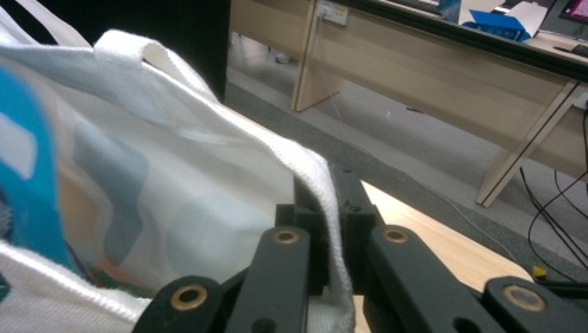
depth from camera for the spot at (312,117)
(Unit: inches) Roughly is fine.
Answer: Approximately 78 inches
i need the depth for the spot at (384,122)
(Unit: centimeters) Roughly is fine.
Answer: Approximately 208 centimeters
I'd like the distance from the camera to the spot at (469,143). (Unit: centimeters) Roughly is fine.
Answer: Approximately 204 centimeters
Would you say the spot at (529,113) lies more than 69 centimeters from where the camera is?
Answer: Yes
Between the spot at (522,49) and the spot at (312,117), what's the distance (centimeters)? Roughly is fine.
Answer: Approximately 129 centimeters
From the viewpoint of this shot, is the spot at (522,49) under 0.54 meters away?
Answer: No
